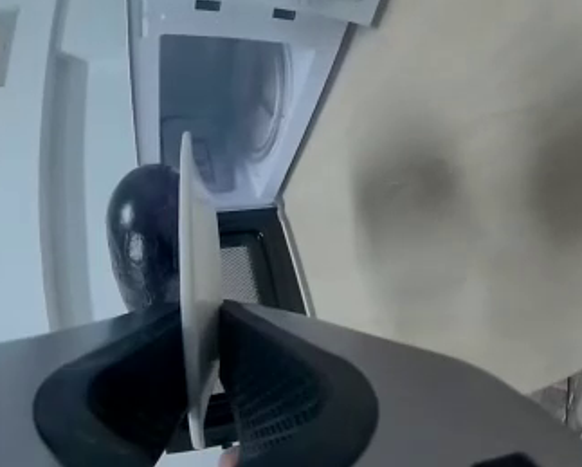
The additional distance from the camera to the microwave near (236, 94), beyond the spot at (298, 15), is 0.279 m.
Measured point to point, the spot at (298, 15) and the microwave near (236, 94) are 0.313 m apart.
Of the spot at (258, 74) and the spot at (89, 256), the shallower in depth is the spot at (258, 74).
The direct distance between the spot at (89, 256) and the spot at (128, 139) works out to 0.584 m.
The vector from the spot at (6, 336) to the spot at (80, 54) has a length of 1.351 m.
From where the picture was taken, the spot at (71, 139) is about 0.914 m away.
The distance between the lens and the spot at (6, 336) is 0.757 m.
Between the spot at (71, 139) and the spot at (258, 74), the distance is 1.074 m.
